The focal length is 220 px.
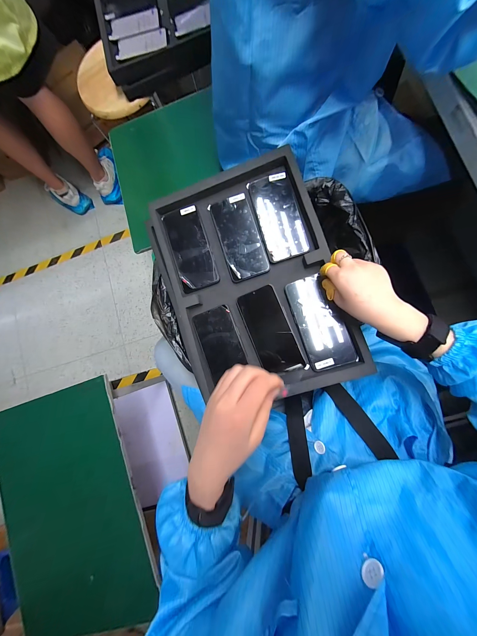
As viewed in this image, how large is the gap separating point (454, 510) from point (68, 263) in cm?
162.5

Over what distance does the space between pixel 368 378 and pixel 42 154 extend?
5.816ft

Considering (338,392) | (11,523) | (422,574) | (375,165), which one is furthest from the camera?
(11,523)

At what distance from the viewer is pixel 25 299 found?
49.78 inches

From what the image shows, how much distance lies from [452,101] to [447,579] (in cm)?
60.7

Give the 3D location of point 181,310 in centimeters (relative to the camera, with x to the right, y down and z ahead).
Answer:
(-10.8, -1.4, 42.5)

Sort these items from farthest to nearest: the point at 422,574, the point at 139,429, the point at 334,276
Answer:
the point at 139,429 → the point at 334,276 → the point at 422,574

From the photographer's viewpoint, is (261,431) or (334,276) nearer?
(261,431)

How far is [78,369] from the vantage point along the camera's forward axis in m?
1.159

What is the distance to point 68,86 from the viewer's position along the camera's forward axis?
101.4cm

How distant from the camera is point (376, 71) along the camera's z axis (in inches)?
13.65

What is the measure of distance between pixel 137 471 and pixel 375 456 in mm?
945

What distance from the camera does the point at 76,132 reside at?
3.037 ft

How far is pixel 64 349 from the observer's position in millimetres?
1189

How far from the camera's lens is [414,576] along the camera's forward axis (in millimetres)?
184

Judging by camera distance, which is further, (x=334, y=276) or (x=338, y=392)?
(x=338, y=392)

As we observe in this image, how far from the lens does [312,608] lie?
0.170 metres

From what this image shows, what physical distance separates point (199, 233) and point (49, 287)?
1269 millimetres

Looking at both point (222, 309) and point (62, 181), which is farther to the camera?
point (62, 181)

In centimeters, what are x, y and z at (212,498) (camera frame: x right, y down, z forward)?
(-2.7, 19.2, 23.9)

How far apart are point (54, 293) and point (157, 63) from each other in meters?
1.137

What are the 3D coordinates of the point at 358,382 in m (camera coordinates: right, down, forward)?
(0.233, 0.125, 0.438)

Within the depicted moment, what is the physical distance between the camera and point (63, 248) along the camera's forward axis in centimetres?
129.1
